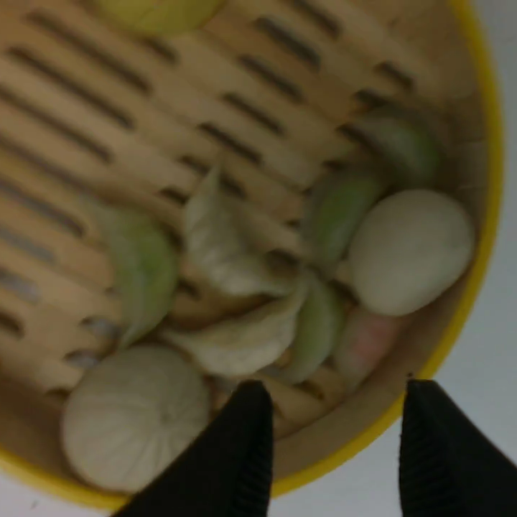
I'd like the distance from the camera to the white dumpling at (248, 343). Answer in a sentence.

The camera is separated from the white dumpling at (248, 343) by 244 millimeters.

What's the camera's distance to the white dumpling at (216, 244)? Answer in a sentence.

In camera coordinates, the white dumpling at (216, 244) has a depth of 238 millimeters.

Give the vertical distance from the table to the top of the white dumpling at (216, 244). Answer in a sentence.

Measured up from the table, the highest point of the white dumpling at (216, 244) is at 39 millimeters.

